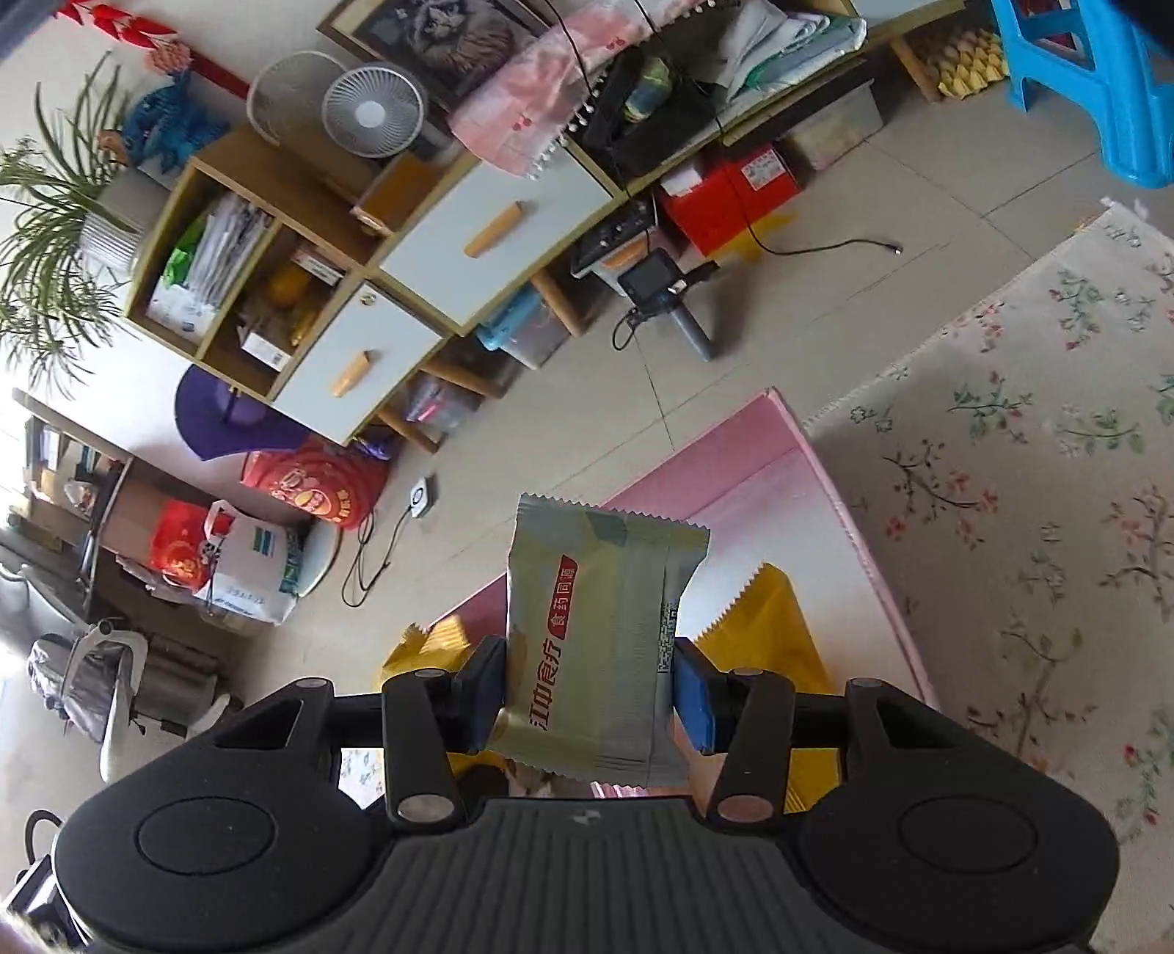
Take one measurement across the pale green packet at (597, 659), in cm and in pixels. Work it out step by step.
Real span ≈ 6.8 cm
Opposite edges: (582, 780), (616, 511)
Span in pixels = sqrt((616 - 582)^2 + (780 - 511)^2) = 271 px
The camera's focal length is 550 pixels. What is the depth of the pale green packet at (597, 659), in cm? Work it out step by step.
Distance = focal length * real span / span in pixels = 550 * 6.8 / 271 = 13.8 cm
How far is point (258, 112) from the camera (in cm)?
67.0
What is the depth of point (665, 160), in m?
0.730
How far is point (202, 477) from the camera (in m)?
1.446
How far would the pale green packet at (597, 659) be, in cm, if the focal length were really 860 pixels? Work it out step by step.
Distance = focal length * real span / span in pixels = 860 * 6.8 / 271 = 21.6 cm
